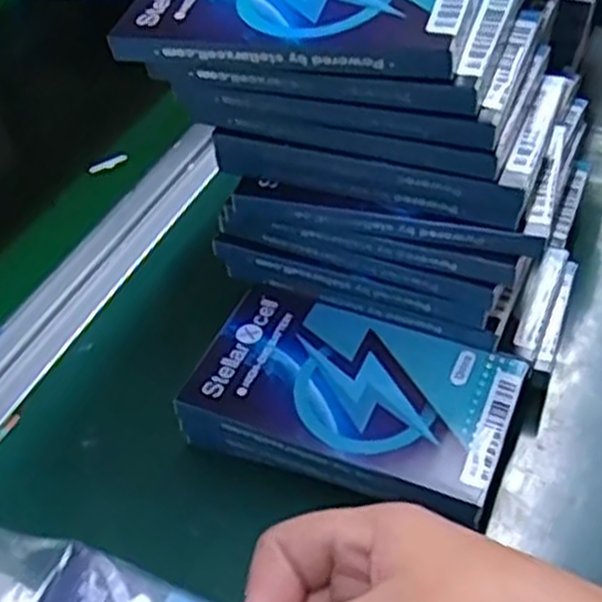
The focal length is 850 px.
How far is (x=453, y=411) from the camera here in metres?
0.356

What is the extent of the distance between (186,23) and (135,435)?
0.190 metres

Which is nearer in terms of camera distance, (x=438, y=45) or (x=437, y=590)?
(x=437, y=590)

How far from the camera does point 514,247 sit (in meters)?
0.342

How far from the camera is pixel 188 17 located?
1.058ft

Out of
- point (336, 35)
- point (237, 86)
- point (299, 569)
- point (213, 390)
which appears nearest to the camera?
point (299, 569)

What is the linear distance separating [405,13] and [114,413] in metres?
0.230

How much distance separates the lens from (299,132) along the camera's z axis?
13.43 inches

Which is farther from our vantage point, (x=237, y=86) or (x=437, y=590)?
(x=237, y=86)

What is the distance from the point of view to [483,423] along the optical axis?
0.350 meters

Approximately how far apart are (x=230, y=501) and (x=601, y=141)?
1.133ft

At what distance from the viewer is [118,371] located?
428 millimetres

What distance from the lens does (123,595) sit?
0.247 m

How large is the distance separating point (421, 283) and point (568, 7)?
0.564 feet

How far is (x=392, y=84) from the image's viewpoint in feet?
0.988

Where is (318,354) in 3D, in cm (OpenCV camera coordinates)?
(0.8, 2.4, 37.8)

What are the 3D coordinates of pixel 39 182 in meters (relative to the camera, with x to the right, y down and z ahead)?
(-0.277, -0.126, 0.894)

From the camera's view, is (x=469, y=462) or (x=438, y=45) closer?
(x=438, y=45)

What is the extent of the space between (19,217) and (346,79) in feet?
2.201

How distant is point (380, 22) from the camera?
11.83 inches

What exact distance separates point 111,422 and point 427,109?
213mm

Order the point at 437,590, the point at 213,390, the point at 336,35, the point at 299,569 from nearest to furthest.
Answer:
the point at 437,590
the point at 299,569
the point at 336,35
the point at 213,390

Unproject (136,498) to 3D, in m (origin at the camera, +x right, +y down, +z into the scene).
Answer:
(-0.072, 0.086, 0.375)
